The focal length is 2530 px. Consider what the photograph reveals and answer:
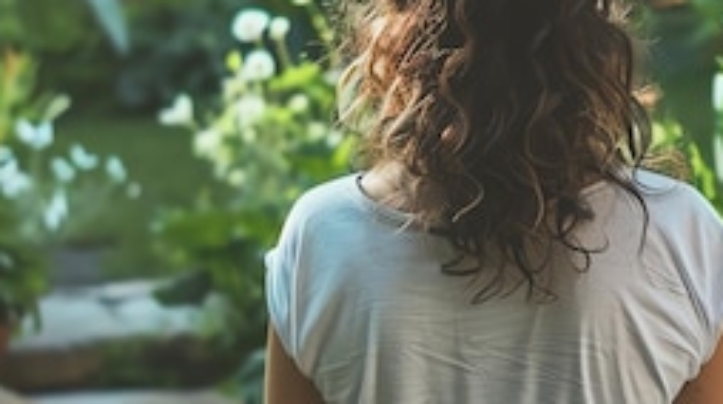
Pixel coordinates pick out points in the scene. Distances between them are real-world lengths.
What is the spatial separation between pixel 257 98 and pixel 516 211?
338cm

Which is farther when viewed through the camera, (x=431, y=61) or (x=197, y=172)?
(x=197, y=172)

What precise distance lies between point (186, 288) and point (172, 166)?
11.9ft

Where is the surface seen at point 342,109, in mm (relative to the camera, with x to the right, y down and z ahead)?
(-18, -91, 2498)

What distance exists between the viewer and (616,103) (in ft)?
7.46

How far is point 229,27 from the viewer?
10.7m

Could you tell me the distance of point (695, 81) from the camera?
10174 millimetres

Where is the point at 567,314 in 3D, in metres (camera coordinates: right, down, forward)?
(0.18, 0.10, 2.22)

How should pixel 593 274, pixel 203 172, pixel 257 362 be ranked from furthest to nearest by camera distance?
pixel 203 172
pixel 257 362
pixel 593 274

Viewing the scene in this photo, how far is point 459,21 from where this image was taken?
2238 mm

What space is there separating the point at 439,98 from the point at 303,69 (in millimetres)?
3297

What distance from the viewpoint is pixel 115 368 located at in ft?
19.8

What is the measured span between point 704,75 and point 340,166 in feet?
17.7

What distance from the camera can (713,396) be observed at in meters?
2.36

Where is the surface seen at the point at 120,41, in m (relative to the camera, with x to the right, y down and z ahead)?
(-1.01, -0.67, 10.64)

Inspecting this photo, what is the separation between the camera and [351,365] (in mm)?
2263

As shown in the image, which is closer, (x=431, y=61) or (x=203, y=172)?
(x=431, y=61)

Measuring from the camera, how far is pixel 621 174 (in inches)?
90.7

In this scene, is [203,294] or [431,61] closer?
[431,61]

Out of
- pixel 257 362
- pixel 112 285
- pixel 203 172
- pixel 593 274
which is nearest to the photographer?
pixel 593 274

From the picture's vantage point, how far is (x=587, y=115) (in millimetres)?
2244

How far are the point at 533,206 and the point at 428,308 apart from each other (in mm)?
130

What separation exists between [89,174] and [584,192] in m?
6.58
